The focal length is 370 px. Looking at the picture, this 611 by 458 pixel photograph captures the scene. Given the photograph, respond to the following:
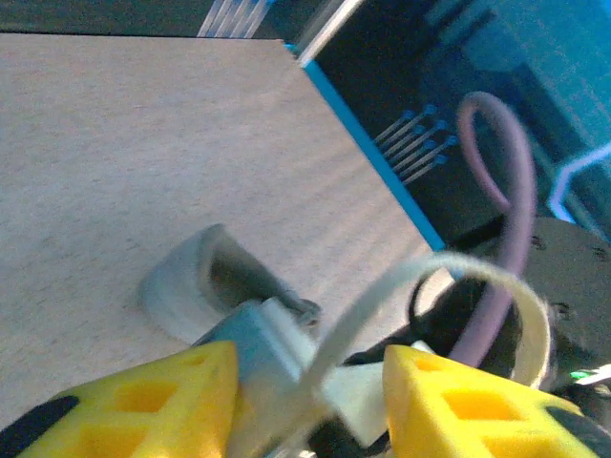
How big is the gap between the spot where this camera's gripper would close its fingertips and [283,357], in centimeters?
0.8

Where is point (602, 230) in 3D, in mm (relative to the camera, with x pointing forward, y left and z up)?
(637, -515, -3)

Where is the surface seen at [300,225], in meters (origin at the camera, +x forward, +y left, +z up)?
(0.528, 0.007, 0.004)

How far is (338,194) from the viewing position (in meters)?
0.62

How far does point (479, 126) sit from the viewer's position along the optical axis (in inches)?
26.89

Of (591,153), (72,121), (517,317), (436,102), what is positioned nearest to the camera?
(517,317)

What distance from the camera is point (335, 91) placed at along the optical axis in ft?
2.68

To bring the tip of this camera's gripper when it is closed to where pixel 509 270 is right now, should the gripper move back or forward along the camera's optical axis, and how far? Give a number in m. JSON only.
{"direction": "forward", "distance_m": 0.034}

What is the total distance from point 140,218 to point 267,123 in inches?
11.14

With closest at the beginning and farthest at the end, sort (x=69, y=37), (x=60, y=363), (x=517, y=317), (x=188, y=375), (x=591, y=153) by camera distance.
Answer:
(x=188, y=375) < (x=517, y=317) < (x=60, y=363) < (x=69, y=37) < (x=591, y=153)

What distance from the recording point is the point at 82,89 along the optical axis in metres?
0.41

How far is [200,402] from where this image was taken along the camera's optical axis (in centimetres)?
6.7

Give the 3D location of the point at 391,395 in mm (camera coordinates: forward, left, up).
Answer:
(86, -20, -39)

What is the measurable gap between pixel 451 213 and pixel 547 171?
0.19 metres

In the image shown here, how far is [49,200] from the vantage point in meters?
0.33

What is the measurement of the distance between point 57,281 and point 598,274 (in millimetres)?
359

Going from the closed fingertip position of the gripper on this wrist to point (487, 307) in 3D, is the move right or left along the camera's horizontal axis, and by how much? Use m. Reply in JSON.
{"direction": "right", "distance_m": 0.061}

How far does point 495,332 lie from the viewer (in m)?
0.13

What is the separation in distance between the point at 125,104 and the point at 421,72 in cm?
53.5

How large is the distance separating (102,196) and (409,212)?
592 millimetres

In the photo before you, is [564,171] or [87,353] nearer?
[87,353]

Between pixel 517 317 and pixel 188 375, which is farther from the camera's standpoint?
pixel 517 317

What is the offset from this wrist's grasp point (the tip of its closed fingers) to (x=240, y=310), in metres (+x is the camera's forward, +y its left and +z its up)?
(0.016, 0.020, 0.010)

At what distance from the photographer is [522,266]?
130 millimetres

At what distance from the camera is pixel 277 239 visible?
19.20 inches

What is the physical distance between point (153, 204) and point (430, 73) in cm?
56.8

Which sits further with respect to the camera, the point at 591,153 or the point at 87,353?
the point at 591,153
